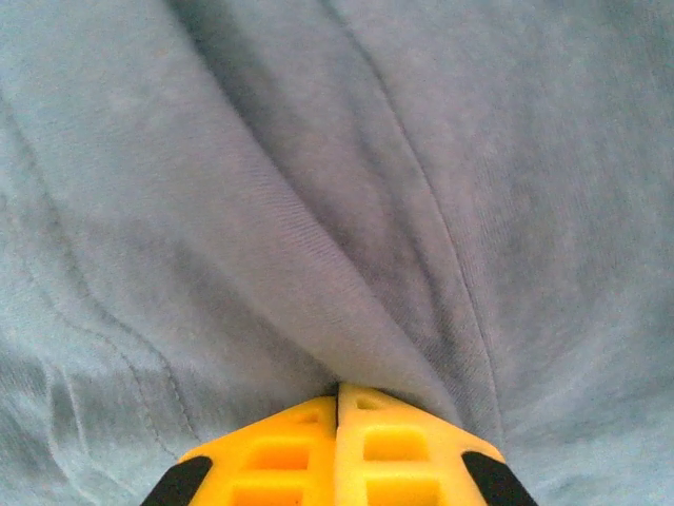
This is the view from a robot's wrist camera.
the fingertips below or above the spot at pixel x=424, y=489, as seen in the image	Above.
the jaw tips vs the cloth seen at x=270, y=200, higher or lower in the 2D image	Lower.
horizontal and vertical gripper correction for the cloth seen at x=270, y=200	Left 1 inch; up 2 inches.
